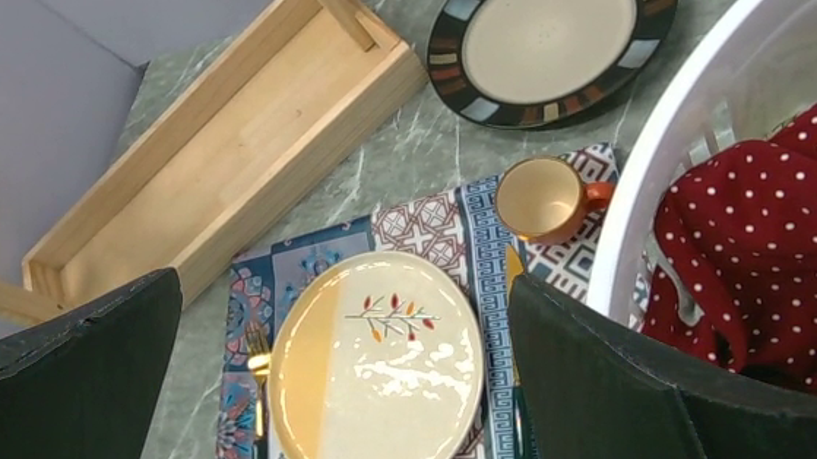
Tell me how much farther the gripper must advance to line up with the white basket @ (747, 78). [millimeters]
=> 173 mm ahead.
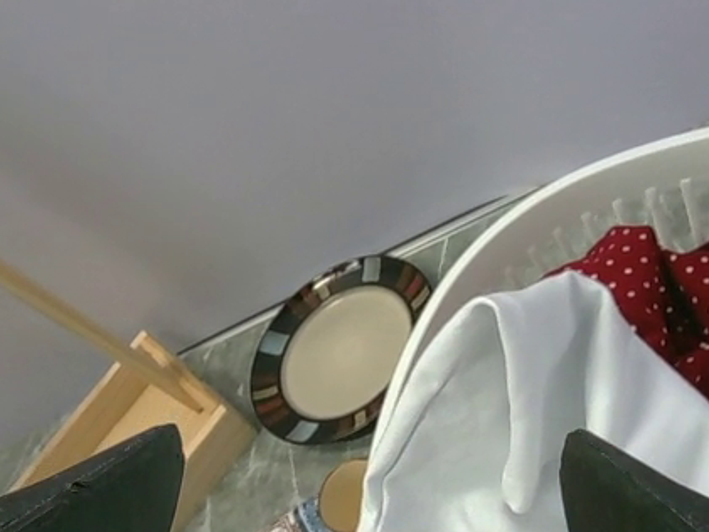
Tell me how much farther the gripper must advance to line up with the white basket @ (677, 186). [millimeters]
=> 285 mm ahead.
